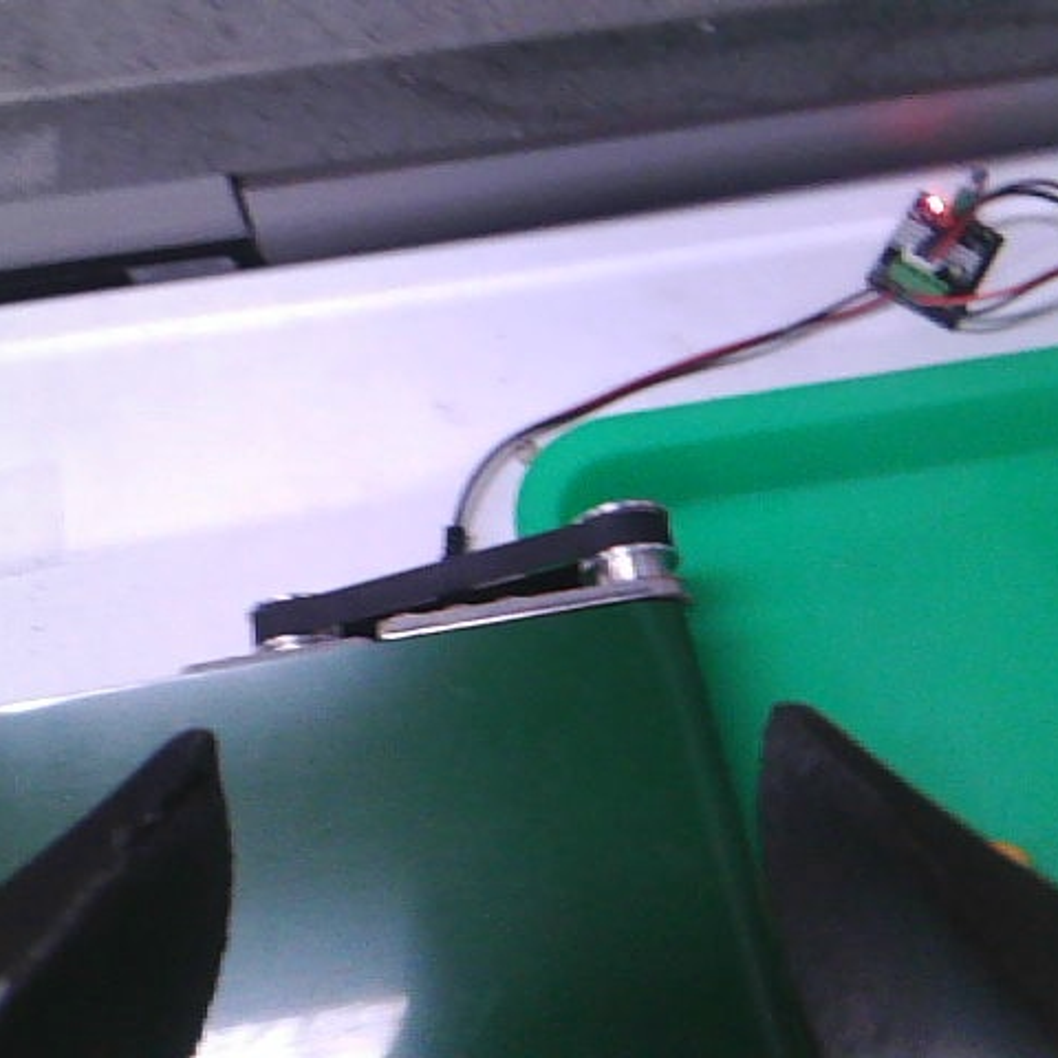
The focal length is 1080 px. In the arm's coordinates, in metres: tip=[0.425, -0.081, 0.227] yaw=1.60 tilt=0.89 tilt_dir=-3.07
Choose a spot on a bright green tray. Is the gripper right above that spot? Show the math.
Bright green tray: at (931, 554)
Going straight down, the gripper lands at: (542, 971)
Offset right in the picture: about 0.129 m
Offset up in the picture: about 0.128 m
Picture right, in the arm's axes = (cos(yaw), sin(yaw)) = (cos(1.60), sin(1.60)) = (-0.029, 1.000)
Picture up, in the arm's axes = (-sin(yaw), cos(yaw)) = (-1.000, -0.029)
Move = offset right * picture right + offset up * picture up = 0.129 * (-0.029, 1.000) + 0.128 * (-1.000, -0.029) = (-0.132, 0.125) m
Target = tip + move = (0.425, -0.081) + (-0.132, 0.125) = (0.293, 0.044) m
Distance to move = sqrt((-0.132)^2 + 0.125^2) = 0.182 m
Lined up (within 0.02 m)? 0.182 >= 0.02, so no
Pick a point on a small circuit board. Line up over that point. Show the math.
Small circuit board: at (935, 252)
Going straight down, the gripper lands at: (542, 971)
Offset right in the picture: about 0.153 m
Offset up in the picture: about 0.245 m
Picture right, in the arm's axes = (cos(yaw), sin(yaw)) = (cos(1.60), sin(1.60)) = (-0.029, 1.000)
Picture up, in the arm's axes = (-sin(yaw), cos(yaw)) = (-1.000, -0.029)
Move = offset right * picture right + offset up * picture up = 0.153 * (-0.029, 1.000) + 0.245 * (-1.000, -0.029) = (-0.249, 0.146) m
Target = tip + move = (0.425, -0.081) + (-0.249, 0.146) = (0.176, 0.065) m
Distance to move = sqrt((-0.249)^2 + 0.146^2) = 0.289 m
Lined up before the move (within 0.02 m)? 0.289 >= 0.02, so no
